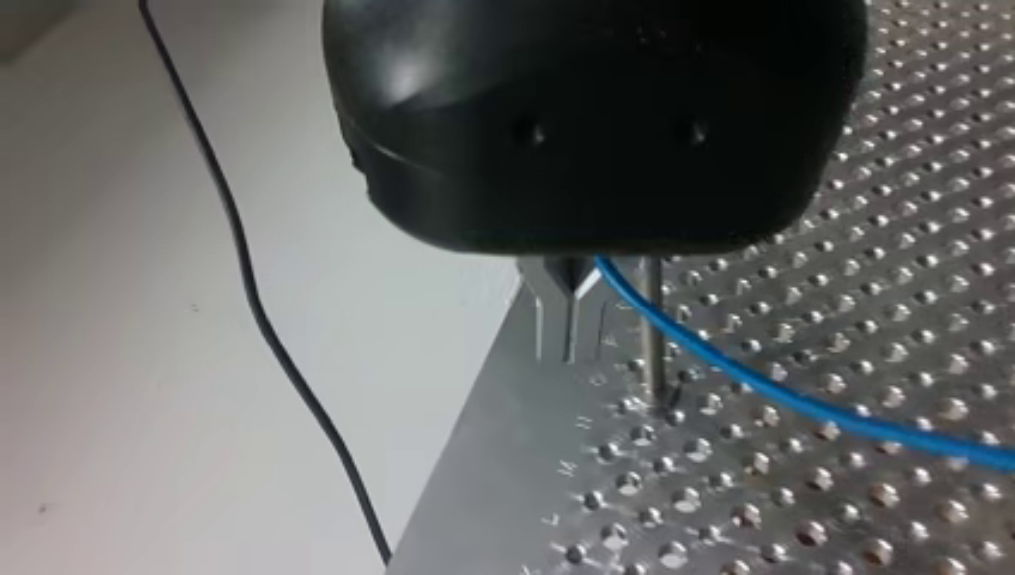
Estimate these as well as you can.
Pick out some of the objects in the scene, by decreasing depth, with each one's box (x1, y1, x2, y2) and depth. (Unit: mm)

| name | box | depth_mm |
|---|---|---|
| perforated metal plate | [393, 0, 1015, 575] | 290 |
| metal pin | [642, 256, 677, 407] | 274 |

